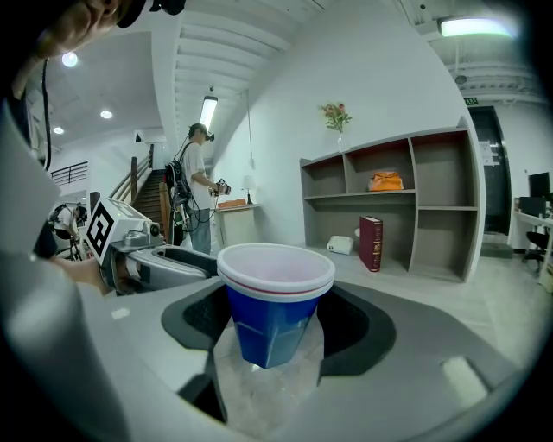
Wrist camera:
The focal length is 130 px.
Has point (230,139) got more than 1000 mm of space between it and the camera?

Yep

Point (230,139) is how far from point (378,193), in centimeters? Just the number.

283.5

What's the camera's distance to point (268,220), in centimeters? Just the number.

156.9

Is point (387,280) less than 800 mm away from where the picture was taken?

Yep

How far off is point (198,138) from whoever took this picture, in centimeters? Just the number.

105.3

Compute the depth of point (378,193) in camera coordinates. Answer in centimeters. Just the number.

48.7

